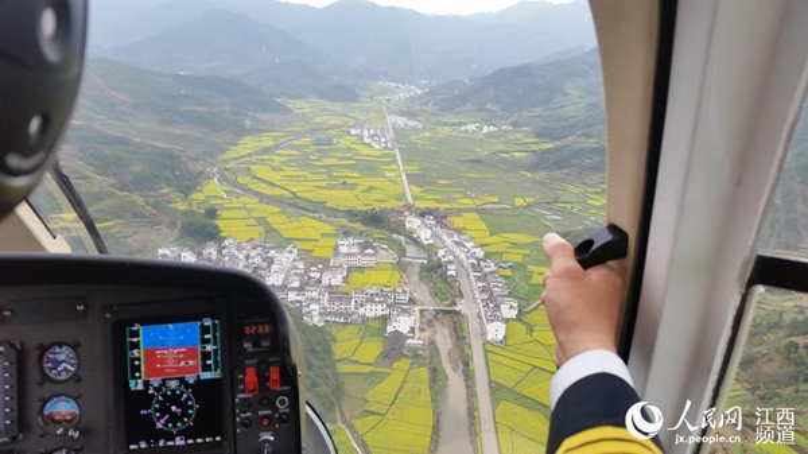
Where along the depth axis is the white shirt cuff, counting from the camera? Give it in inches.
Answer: 27.2
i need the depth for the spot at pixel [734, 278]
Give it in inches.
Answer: 29.1
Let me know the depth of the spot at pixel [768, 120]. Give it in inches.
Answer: 26.9
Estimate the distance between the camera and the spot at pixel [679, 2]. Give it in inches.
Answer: 26.9
